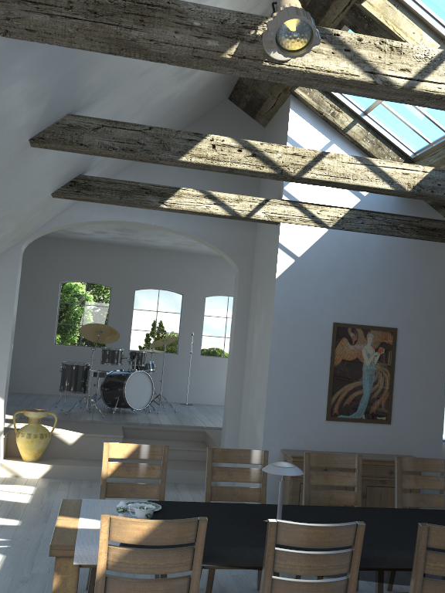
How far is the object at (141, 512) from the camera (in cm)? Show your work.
Opposite edges: (128, 509), (154, 510)
Actual size ≈ 15.1 cm
Size in the image = √((154 − 128)² + (510 − 509)²) = 26 px
Focal length ≈ 690 px
Distance from the camera = focal length × actual size ÷ size in the image = 690 × 15.1 ÷ 26 = 400.7 cm
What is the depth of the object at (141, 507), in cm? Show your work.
Opposite edges: (127, 508), (161, 508)
Actual size ≈ 20.5 cm
Size in the image = 161 − 127 = 34 px
Distance from the camera = focal length × actual size ÷ size in the image = 690 × 20.5 ÷ 34 = 416.0 cm
